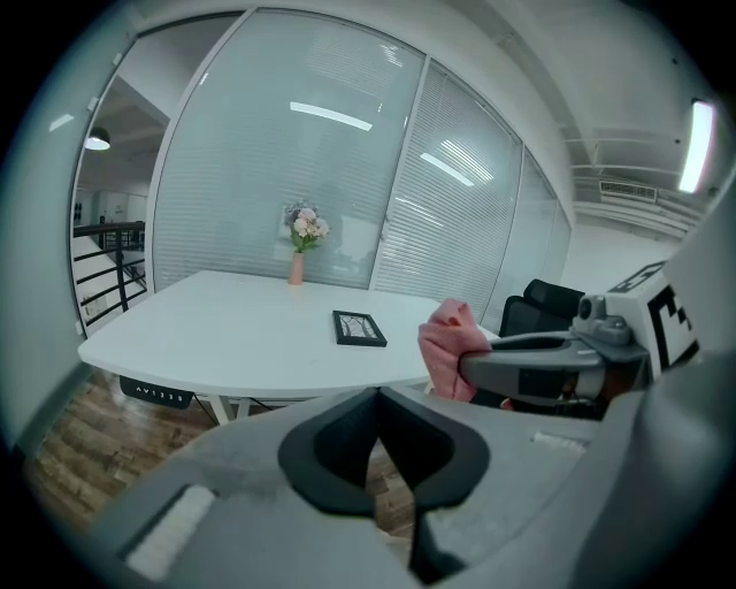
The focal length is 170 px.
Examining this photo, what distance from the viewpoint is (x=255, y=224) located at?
605 mm

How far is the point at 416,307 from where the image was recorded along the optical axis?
2.464 ft

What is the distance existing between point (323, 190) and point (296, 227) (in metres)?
0.259

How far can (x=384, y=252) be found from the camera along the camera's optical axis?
0.835 metres

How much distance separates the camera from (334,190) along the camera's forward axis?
26.21 inches

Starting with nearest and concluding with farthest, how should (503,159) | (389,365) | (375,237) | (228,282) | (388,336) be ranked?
(389,365) → (388,336) → (228,282) → (375,237) → (503,159)

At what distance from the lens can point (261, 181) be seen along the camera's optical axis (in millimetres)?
553

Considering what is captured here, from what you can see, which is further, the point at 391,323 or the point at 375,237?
the point at 375,237

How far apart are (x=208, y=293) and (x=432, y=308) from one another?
34.19 inches

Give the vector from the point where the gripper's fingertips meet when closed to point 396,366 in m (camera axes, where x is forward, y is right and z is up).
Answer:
(0.217, 0.043, -0.084)

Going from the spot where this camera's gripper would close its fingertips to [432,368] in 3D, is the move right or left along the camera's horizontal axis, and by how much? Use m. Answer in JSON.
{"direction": "right", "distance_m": 0.044}

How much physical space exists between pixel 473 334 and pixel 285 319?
1.269 ft

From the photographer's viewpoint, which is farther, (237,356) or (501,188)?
(501,188)

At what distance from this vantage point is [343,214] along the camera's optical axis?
71.4cm

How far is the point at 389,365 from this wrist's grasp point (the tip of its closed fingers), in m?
0.232

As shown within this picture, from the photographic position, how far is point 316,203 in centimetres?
66.0

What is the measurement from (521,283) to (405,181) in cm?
158.9

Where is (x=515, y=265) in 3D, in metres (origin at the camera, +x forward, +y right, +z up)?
(1.300, 1.325, 0.290)

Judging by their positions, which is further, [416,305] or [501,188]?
[501,188]

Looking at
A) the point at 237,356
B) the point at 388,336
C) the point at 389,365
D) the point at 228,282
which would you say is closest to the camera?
the point at 237,356

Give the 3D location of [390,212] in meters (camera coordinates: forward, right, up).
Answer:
(0.766, 0.094, 0.399)

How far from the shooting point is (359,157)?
0.645 m

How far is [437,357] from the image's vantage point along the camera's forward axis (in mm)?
131

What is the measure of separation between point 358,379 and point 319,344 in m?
0.110

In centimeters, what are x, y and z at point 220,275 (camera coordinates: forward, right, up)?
(54.0, -57.4, 8.2)

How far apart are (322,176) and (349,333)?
2.148 ft

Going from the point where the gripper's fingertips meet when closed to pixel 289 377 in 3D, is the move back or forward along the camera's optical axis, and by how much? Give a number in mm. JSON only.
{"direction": "forward", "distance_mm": 122}
